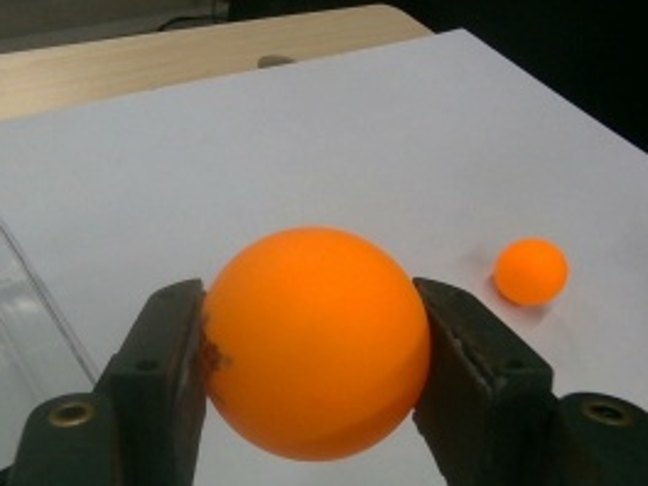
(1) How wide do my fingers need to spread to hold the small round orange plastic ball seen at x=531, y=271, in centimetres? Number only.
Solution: 4.0
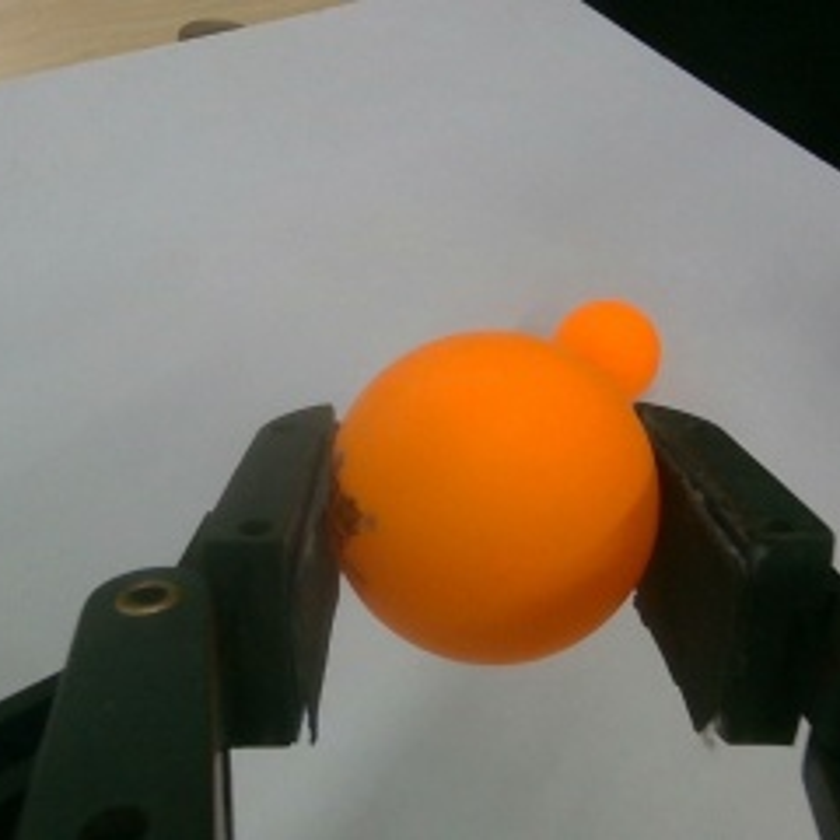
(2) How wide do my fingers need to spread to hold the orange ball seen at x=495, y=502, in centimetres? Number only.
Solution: 3.3
